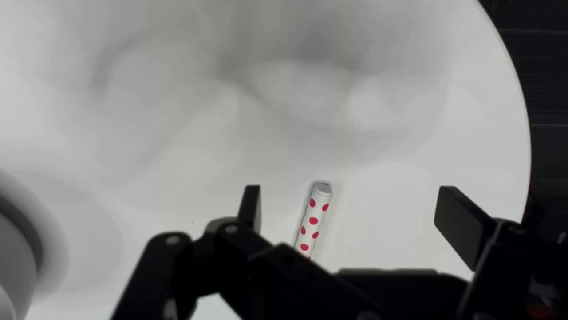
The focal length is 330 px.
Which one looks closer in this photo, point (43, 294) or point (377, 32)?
point (377, 32)

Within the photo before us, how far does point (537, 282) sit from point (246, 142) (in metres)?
0.193

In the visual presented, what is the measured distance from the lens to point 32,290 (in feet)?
0.883

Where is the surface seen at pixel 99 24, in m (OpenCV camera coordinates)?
(-0.120, -0.088, 0.209)

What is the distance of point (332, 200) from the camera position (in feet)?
0.933

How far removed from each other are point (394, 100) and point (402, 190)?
83 mm

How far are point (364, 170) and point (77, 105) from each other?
22.4cm

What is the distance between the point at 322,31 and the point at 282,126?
74 millimetres

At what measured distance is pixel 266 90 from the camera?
235mm

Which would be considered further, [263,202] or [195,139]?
[263,202]

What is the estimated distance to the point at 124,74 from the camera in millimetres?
226

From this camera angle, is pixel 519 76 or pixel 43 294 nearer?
pixel 43 294

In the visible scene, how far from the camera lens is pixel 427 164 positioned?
0.269 meters

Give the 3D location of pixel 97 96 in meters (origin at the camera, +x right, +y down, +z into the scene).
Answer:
(-0.135, -0.046, 0.233)

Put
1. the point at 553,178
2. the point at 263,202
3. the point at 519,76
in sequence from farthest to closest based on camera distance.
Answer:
the point at 553,178 → the point at 519,76 → the point at 263,202

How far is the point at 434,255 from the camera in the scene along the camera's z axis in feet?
1.050

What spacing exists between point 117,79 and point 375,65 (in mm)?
180

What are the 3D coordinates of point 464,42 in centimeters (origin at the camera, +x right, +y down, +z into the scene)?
(12.1, -8.1, 22.2)

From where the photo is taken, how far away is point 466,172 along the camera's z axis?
0.274 m

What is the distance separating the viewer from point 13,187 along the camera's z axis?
26.8 centimetres

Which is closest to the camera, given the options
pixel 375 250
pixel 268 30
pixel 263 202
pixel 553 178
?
pixel 268 30

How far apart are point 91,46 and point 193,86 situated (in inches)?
2.71

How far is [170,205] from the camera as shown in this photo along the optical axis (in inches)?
11.11
